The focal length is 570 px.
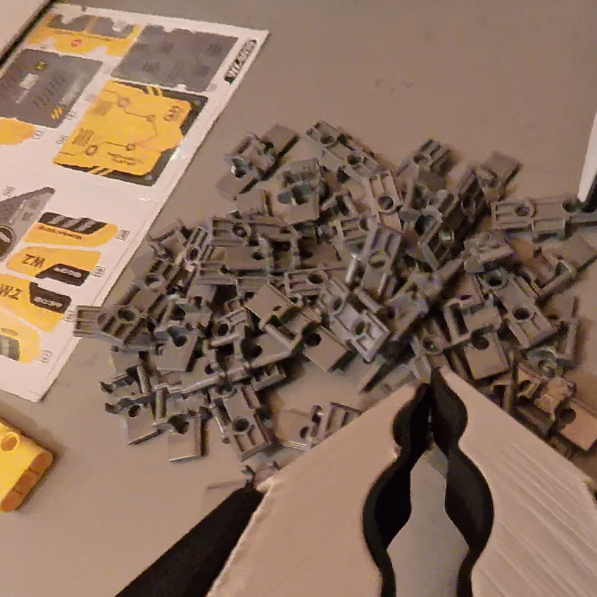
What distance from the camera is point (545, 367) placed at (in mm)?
164

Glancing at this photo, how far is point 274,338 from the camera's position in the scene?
7.54 inches

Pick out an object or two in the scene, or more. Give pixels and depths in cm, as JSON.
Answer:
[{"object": "loose link", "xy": [554, 215], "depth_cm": 19.2}, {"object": "sticker sheet", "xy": [23, 191], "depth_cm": 29.4}]

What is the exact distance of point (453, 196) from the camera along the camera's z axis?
19.5 centimetres

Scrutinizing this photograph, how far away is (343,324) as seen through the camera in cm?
18.5

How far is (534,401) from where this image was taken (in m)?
0.16

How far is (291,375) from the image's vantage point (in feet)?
0.65

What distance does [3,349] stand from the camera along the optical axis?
24.7cm

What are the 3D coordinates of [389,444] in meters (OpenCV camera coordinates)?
(0.017, 0.028, 0.104)

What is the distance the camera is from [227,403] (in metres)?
0.19
